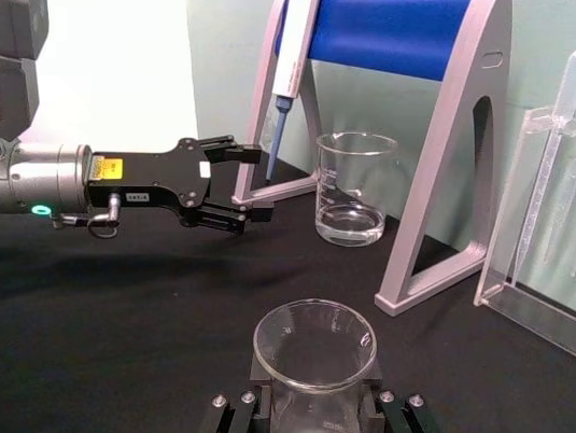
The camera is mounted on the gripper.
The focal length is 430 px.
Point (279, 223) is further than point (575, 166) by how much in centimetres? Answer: approx. 18.5 cm
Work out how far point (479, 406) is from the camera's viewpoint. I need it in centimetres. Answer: approx. 29.5 cm
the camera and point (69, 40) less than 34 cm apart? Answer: no
